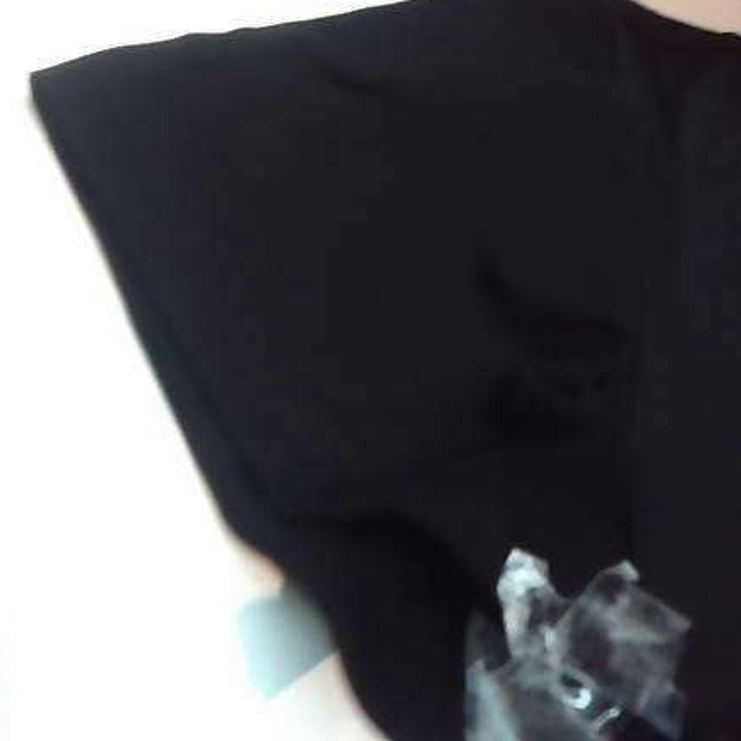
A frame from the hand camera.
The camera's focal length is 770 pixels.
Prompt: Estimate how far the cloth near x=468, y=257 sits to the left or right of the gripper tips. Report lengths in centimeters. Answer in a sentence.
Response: The side-to-side move that centers the gripper on the cloth near x=468, y=257 is 5.2 cm right.

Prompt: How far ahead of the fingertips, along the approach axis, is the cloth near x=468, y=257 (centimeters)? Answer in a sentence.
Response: Measured along the approach axis, the fingertips are short of the cloth near x=468, y=257 by 12.0 cm.

